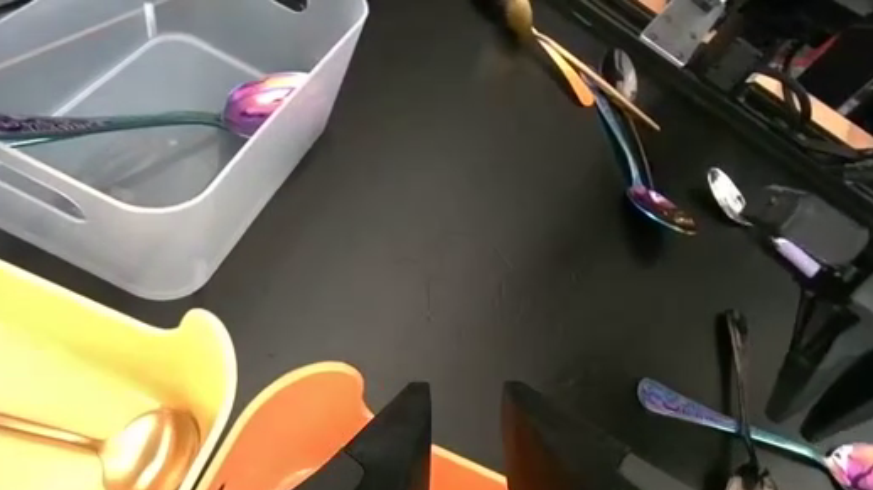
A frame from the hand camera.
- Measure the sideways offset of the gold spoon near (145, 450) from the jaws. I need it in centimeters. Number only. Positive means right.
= -11.5
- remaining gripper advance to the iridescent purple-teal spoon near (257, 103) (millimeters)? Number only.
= 226
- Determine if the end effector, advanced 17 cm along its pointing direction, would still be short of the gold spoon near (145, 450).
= no
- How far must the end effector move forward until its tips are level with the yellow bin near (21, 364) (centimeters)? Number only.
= 10.7
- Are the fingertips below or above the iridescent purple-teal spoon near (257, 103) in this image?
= below
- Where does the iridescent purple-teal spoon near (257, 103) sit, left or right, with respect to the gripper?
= left
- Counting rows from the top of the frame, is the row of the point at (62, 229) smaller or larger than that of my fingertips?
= smaller
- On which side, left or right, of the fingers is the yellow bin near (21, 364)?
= left
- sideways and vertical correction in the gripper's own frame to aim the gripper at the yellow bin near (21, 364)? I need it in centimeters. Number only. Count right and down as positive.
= (-17.4, 4.3)
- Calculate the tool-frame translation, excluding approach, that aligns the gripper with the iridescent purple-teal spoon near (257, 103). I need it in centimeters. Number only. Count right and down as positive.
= (-9.8, -6.0)
